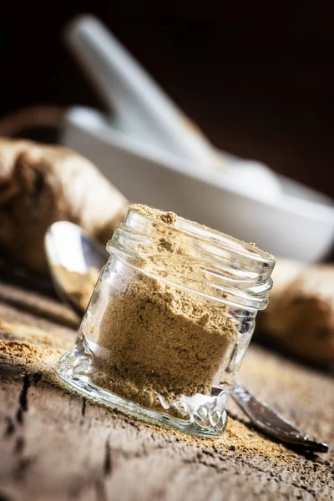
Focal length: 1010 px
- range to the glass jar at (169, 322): 0.243 meters
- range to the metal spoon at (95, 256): 0.352 meters
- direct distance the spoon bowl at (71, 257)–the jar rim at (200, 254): 0.109 meters
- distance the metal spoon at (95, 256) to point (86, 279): 0.014 meters
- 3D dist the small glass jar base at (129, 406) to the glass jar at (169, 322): 0.022 meters
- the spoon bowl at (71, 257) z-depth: 0.346 meters
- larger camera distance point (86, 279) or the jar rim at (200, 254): point (86, 279)
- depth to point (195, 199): 0.466 meters
